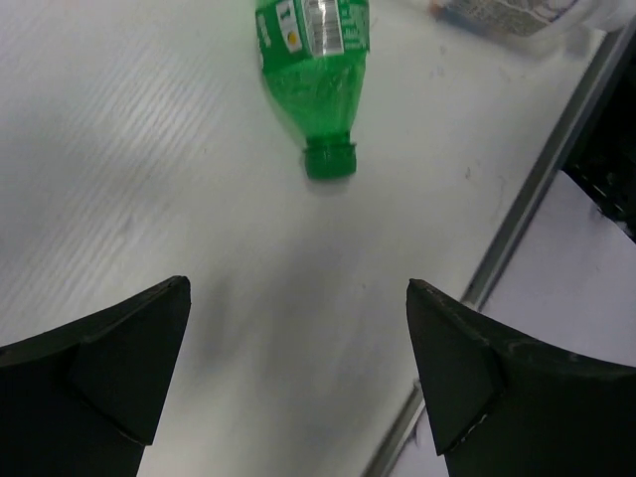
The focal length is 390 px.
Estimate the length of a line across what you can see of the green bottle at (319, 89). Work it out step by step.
Real span ≈ 5.1 cm
Opposite edges: (270, 89), (361, 89)
Span in pixels = 361 − 270 = 91 px
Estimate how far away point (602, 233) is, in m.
0.304
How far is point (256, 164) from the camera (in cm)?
23.4
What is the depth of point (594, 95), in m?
0.299
